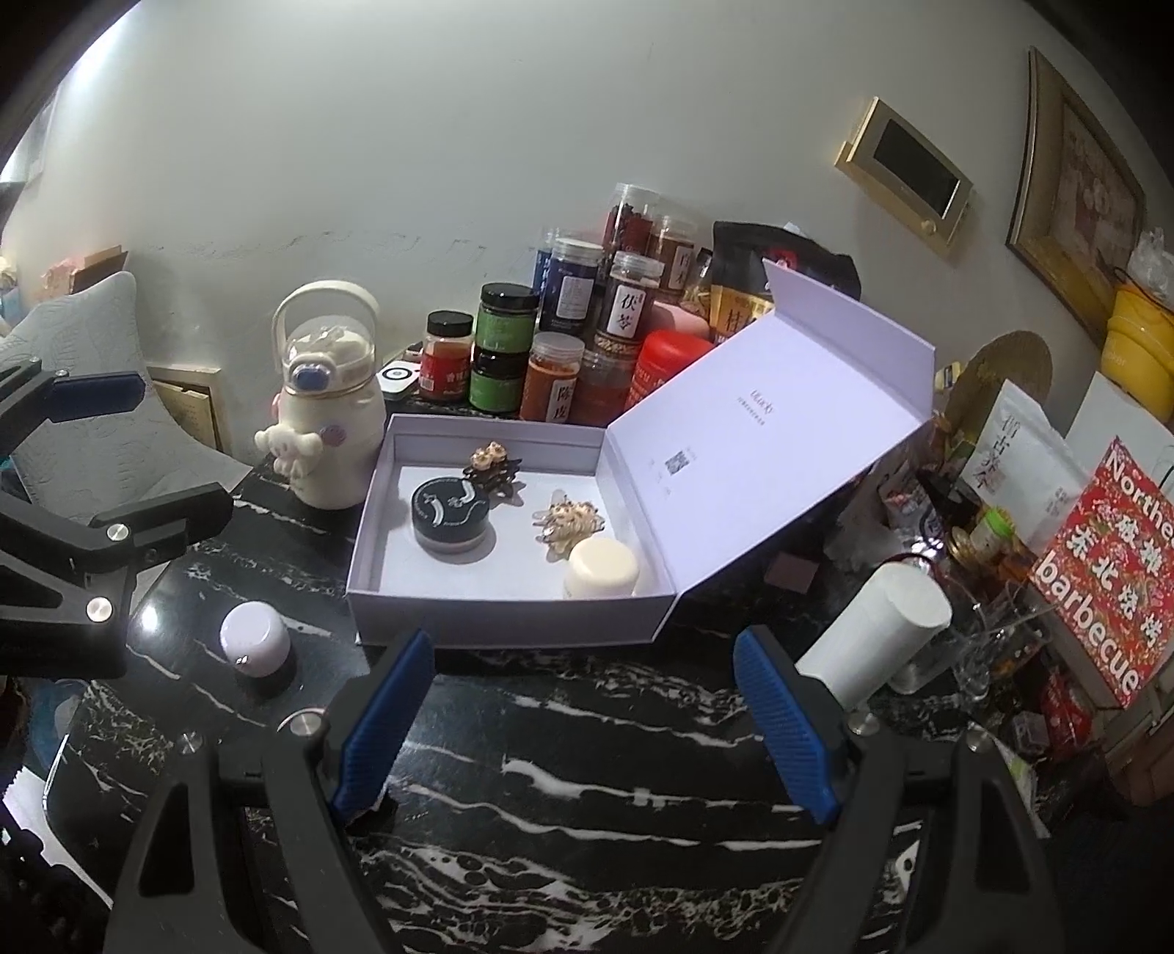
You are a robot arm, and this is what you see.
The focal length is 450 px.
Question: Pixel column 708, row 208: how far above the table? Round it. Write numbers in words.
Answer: Thirty-two centimetres

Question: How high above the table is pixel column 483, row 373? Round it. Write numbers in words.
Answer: Five centimetres

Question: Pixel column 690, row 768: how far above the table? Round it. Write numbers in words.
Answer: Zero centimetres

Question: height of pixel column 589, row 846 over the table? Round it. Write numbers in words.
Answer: Zero centimetres

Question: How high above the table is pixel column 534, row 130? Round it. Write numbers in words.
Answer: Thirty-eight centimetres

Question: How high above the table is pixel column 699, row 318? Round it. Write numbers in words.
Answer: Seventeen centimetres

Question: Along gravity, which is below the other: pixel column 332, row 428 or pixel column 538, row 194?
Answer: Pixel column 332, row 428

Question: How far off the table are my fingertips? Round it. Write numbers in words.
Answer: Seventeen centimetres

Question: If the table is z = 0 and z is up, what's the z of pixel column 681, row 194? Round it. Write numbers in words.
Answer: Thirty-three centimetres

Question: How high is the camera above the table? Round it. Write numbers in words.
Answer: Twenty-eight centimetres

